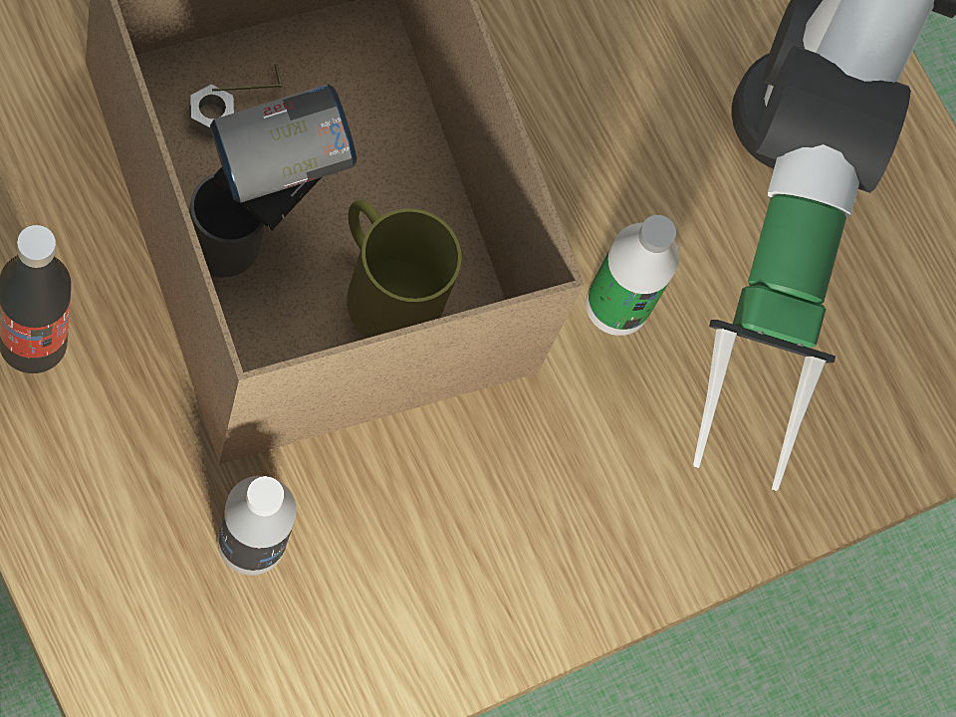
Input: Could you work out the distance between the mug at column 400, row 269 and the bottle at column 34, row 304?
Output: The distance is about 0.37 m.
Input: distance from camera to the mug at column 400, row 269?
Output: 2.61 m from the camera.
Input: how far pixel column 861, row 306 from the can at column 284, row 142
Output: Looks like 0.59 m.
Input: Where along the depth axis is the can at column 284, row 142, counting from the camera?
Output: Depth: 2.43 m.
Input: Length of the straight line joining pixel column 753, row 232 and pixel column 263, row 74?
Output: I'd say 0.48 m.
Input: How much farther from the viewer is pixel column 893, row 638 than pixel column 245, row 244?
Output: 0.86 m.
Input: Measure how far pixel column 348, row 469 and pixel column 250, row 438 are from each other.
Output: Close to 0.10 m.
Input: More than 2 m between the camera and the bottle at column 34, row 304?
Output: Yes.
